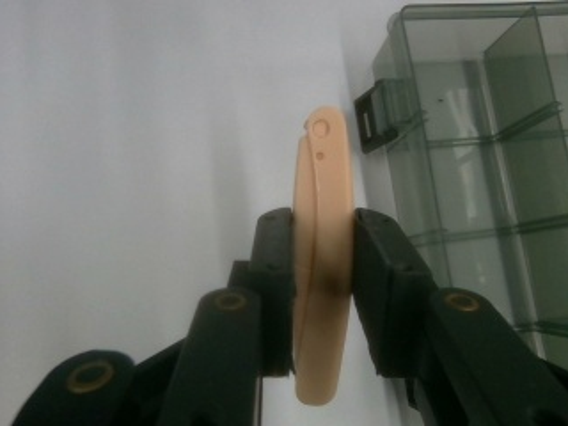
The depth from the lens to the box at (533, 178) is 18.1 cm.
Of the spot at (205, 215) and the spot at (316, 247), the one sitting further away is the spot at (205, 215).
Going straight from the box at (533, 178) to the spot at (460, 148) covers 3.6 cm.
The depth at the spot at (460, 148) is 19.8 cm.
